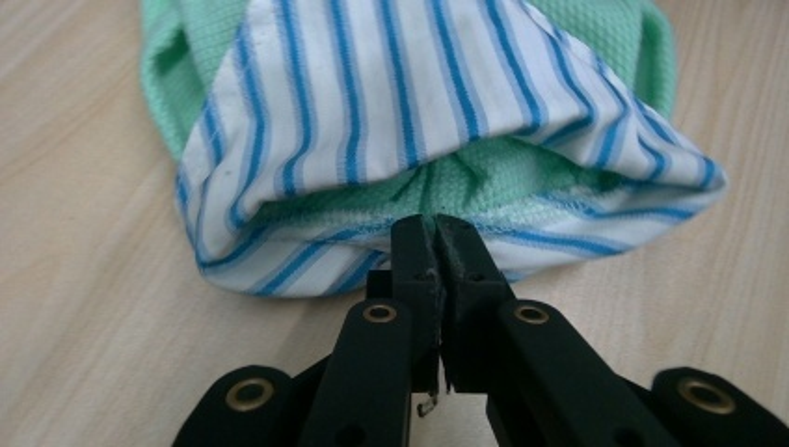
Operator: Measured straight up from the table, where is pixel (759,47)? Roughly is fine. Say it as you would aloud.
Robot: zero centimetres
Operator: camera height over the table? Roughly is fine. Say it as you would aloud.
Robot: twelve centimetres
